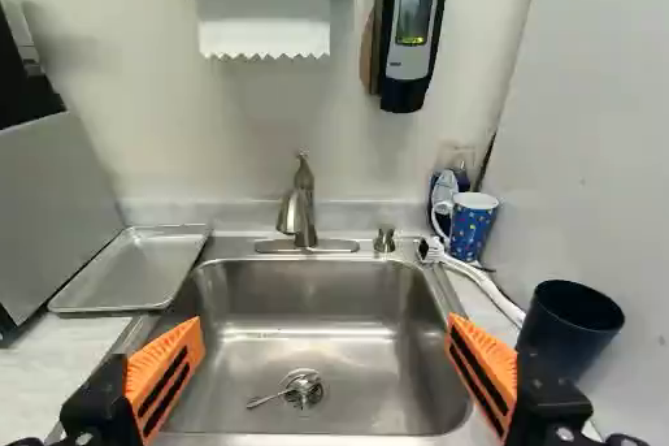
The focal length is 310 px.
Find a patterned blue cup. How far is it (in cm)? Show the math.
Position in the image: (474, 207)
Opposite edges: (457, 257), (479, 193)
Apparent size = √((479 - 457)² + (257 - 193)²) = 68 px
True size ≈ 14.5 cm
Distance from the camera = focal length × true size / apparent size = 310 × 14.5 / 68 = 66.1 cm
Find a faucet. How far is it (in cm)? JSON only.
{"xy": [296, 216], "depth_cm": 51.0}
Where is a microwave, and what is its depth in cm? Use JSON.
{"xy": [4, 212], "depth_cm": 49.5}
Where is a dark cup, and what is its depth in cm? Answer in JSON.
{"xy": [570, 329], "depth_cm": 32.8}
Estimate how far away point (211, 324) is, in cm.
77.2
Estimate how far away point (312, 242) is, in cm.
74.9
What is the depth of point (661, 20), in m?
0.304
